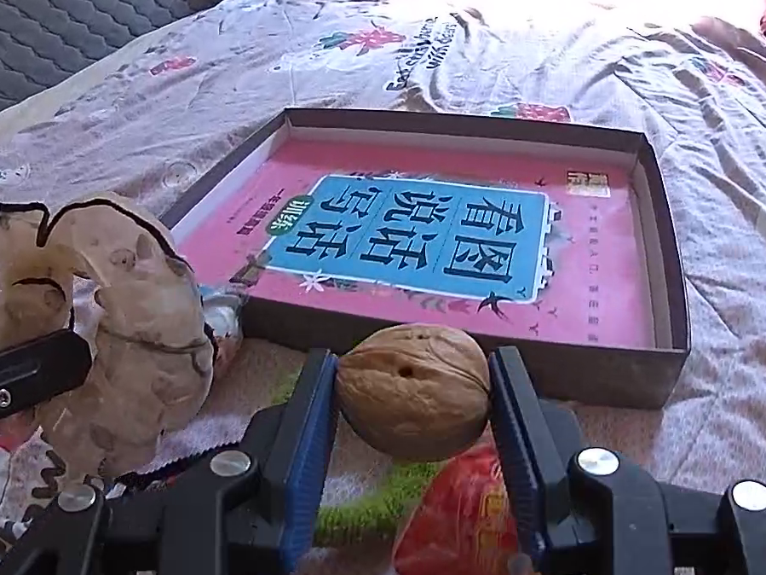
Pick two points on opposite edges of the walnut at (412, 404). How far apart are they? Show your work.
Physical size ≈ 2.9 cm
Edges: (412, 324), (412, 460)
Size in pixels = 460 − 324 = 136 px
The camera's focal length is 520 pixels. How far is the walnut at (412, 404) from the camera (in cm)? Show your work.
Distance = focal length × physical size / size in pixels = 520 × 2.9 / 136 = 11.1 cm
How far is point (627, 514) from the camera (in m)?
0.060
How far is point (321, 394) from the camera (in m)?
0.098
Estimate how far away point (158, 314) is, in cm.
13.2
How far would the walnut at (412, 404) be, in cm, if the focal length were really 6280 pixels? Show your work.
Distance = focal length × physical size / size in pixels = 6280 × 2.9 / 136 = 133.9 cm
